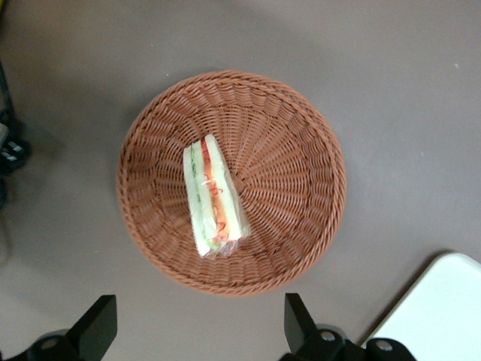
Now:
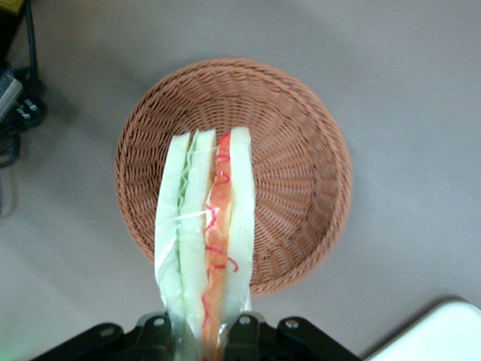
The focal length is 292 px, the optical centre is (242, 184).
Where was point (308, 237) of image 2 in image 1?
[313, 223]
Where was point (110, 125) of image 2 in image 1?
[100, 153]
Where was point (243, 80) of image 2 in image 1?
[230, 90]
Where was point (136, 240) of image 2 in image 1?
[151, 259]
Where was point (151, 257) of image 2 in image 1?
[171, 273]
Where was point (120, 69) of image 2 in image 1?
[102, 97]
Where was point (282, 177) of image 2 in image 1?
[279, 173]
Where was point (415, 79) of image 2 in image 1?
[380, 65]
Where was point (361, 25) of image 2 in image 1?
[326, 24]
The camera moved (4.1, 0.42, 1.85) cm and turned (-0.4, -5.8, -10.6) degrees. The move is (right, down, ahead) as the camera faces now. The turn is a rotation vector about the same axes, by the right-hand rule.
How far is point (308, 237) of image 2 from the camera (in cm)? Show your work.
Match in image 1: (313, 223)
Lens distortion: small
Corrected for the turn = (313, 223) rotated by (0.4, 5.8, 10.6) degrees = (336, 238)
Disparity in x = 336 - 308 = 28 px
Pixels from centre = 336 - 242 = 94 px
Depth = (focal length * move right - pixels from centre * move ahead) / disparity = (292 * 4.1 - 94 * 1.85) / 28 = (1197.2 - 173.9) / 28 = 1023.3 / 28 = 36.5 cm
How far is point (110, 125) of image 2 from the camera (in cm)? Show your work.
Match in image 1: (100, 153)
Lens distortion: small
Corrected for the turn = (100, 153) rotated by (0.4, 5.8, 10.6) degrees = (143, 130)
Disparity in x = 143 - 110 = 33 px
Pixels from centre = 143 - 242 = -99 px
Depth = (focal length * move right - pixels from centre * move ahead) / disparity = (292 * 4.1 - (-99) * 1.85) / 33 = (1197.2 - (-183.15)) / 33 = 1380.35 / 33 = 41.8 cm
